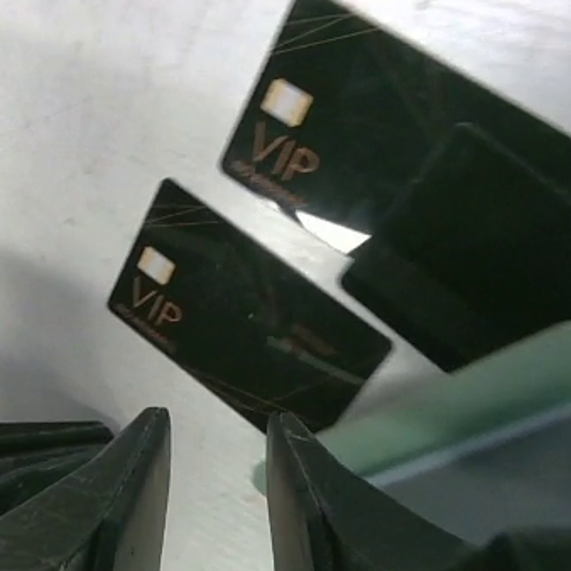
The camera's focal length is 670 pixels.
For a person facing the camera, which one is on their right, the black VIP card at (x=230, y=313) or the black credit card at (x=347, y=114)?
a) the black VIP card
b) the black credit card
a) the black VIP card

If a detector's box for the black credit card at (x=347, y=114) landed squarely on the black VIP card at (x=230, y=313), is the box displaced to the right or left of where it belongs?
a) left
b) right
a) left

